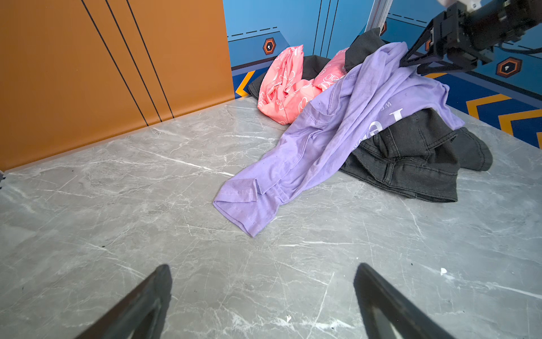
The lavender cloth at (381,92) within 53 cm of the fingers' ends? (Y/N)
Y
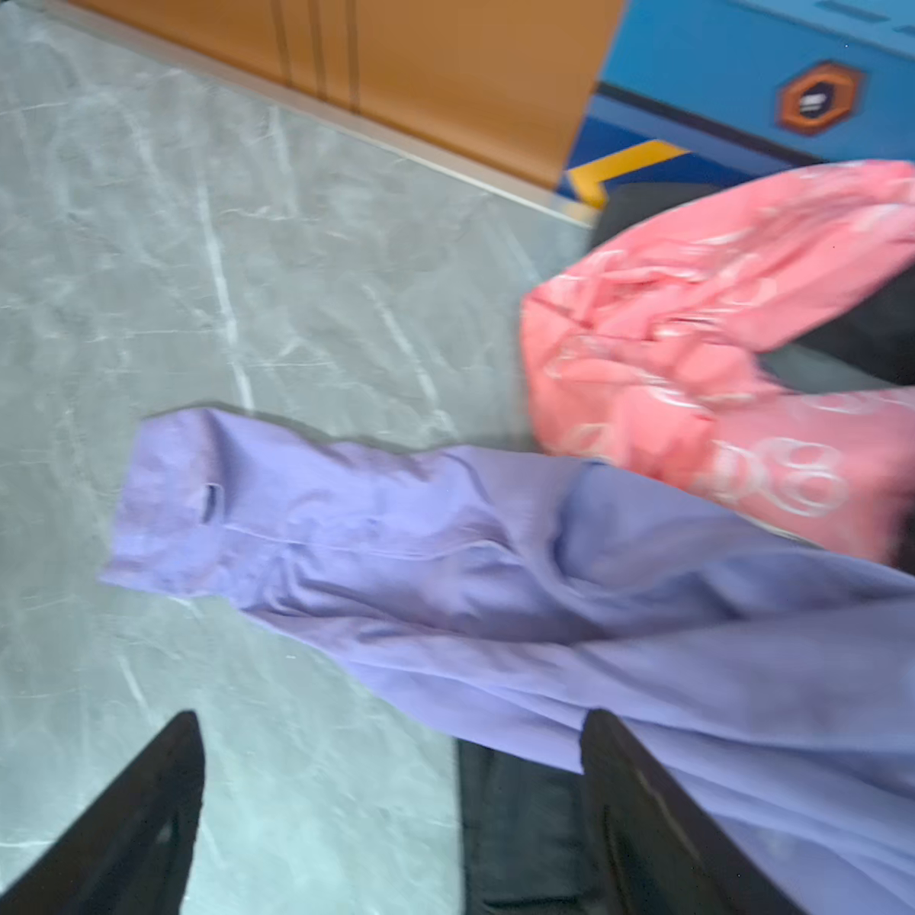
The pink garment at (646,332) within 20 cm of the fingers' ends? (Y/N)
N
